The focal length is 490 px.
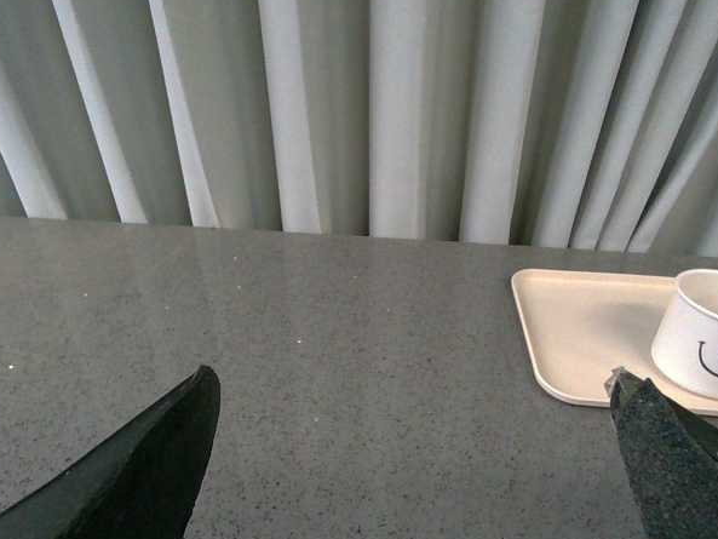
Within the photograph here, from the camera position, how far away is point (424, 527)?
1.032ft

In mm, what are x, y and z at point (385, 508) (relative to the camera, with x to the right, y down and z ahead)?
(18, 164, 327)

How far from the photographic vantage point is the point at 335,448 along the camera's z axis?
14.60 inches

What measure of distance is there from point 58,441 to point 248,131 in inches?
17.41

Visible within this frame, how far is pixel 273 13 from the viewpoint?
544mm

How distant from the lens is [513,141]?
60.1 centimetres

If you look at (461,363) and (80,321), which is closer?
(461,363)

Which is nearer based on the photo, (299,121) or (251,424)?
(251,424)

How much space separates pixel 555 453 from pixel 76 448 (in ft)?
1.22

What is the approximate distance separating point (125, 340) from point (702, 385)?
53.9cm

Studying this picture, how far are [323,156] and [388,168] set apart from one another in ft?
0.28

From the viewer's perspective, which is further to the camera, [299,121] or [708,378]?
[299,121]

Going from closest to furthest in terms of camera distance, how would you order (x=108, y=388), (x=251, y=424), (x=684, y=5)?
(x=251, y=424)
(x=108, y=388)
(x=684, y=5)

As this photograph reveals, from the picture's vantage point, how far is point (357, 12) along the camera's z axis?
1.876ft

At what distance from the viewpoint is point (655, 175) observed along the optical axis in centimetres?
59.6

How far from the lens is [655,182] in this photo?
0.62 metres

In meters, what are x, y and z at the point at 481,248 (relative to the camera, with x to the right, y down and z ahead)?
(0.172, -0.029, 0.677)

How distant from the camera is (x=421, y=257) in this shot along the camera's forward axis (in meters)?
0.66

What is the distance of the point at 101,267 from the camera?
2.070 ft

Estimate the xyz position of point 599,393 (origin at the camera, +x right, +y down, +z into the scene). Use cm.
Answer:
(21.6, 11.0, 42.3)

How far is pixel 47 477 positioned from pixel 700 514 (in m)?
0.41

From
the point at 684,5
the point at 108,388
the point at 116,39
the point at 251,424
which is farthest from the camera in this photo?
the point at 116,39

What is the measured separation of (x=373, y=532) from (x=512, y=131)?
1.568ft
